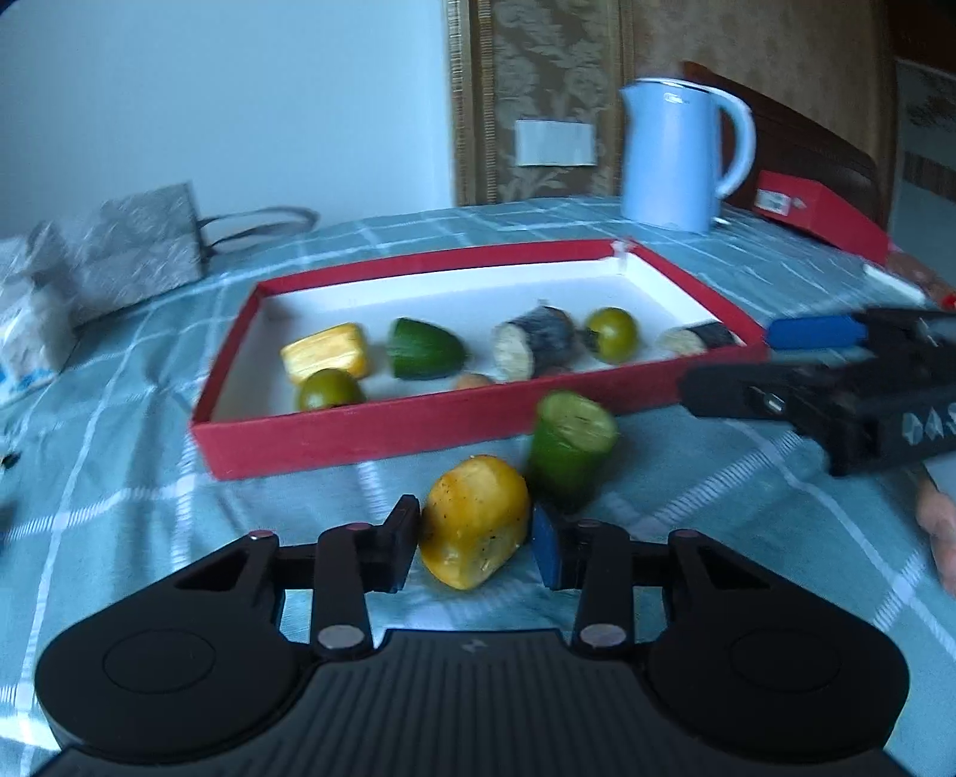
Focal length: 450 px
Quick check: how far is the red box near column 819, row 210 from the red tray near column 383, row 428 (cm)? about 83.3 cm
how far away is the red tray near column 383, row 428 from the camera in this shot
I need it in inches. about 7.3 in
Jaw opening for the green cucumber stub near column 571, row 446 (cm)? about 2.8 cm
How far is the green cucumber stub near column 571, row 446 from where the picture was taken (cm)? about 15.3 cm
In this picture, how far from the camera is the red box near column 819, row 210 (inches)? about 22.2 in
